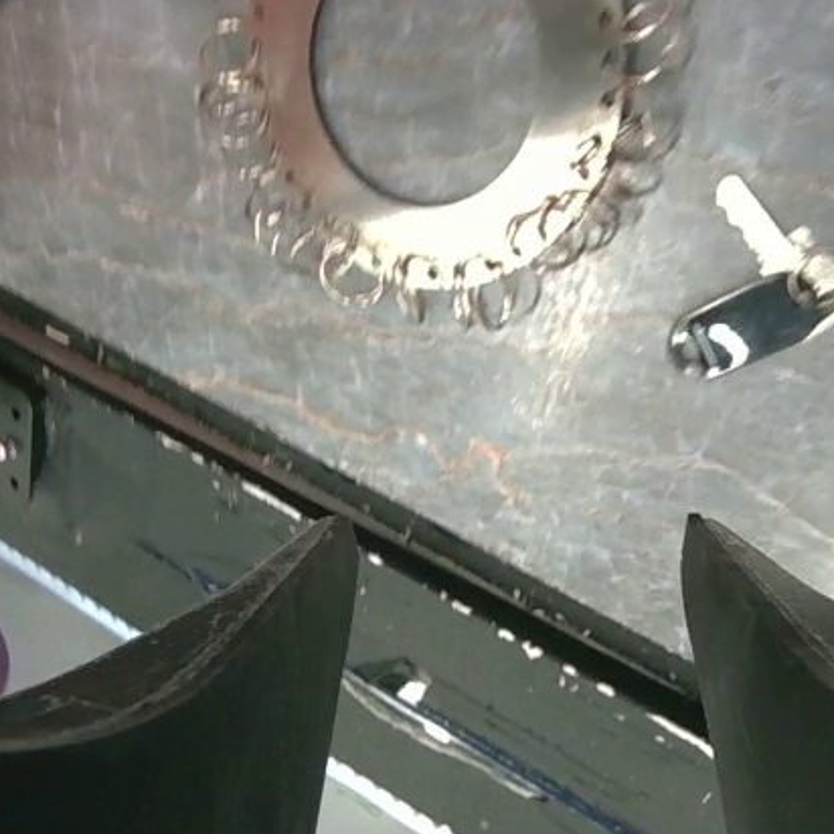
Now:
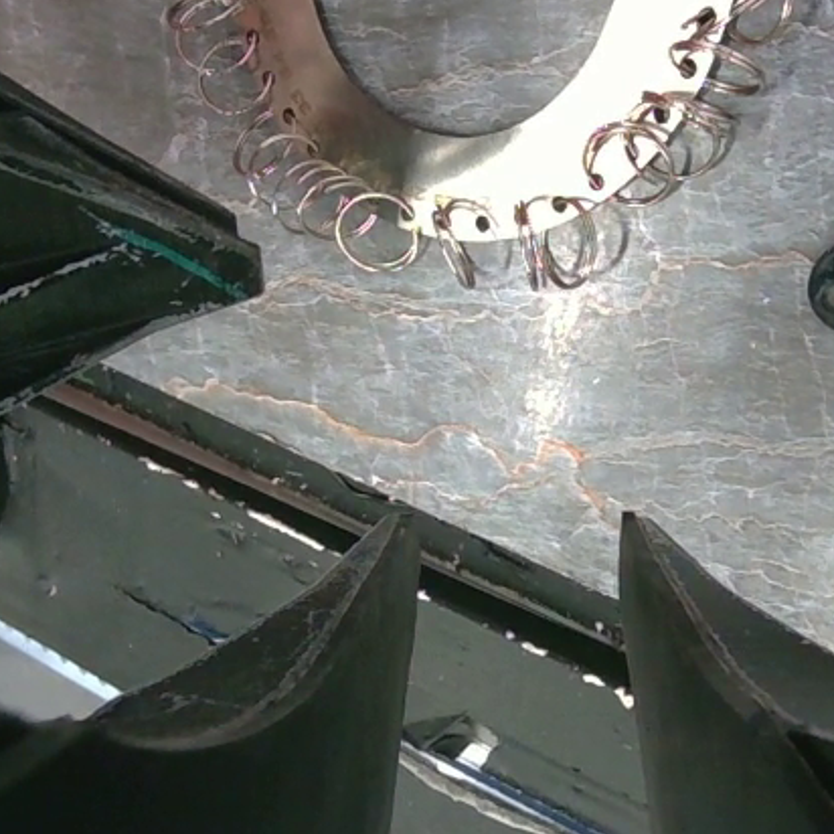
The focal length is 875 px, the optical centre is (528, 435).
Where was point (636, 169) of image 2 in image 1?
[546, 244]
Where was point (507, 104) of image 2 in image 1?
[454, 185]
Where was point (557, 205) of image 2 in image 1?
[488, 265]
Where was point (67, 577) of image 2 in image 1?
[91, 528]
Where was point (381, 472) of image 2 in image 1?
[349, 458]
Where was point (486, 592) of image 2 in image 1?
[429, 560]
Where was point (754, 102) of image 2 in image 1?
[633, 201]
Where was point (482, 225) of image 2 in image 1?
[432, 276]
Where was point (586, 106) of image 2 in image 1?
[508, 195]
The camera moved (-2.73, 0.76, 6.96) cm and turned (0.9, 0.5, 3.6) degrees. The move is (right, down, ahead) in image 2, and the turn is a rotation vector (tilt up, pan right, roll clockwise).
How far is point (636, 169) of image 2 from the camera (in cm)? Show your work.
Same point in image 1: (546, 244)
Lens distortion: small
With the camera's turn undone = (546, 244) rotated by (-0.9, -0.5, -3.6) degrees = (527, 258)
Parallax in x = 527 − 636 = -109 px
Pixels from centre = 527 − 528 = -1 px
Depth = (focal length × move right − pixels from centre × move ahead) ÷ parallax = (875 × (-2.73) − (-1) × 6.96) ÷ (-109) = (-2388.75 − (-6.96)) ÷ (-109) = -2381.79 ÷ (-109) = 21.9 cm
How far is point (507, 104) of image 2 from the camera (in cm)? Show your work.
Same point in image 1: (454, 185)
Lens distortion: small
With the camera's turn undone = (454, 185) rotated by (-0.9, -0.5, -3.6) degrees = (432, 205)
Parallax in y = 205 − 104 = 101 px
Pixels from centre = 205 − 435 = -230 px
Depth = (focal length × move down − pixels from centre × move ahead) ÷ parallax = (875 × 0.76 − (-230) × 6.96) ÷ 101 = (665 − (-1600.8)) ÷ 101 = 2265.8 ÷ 101 = 22.4 cm
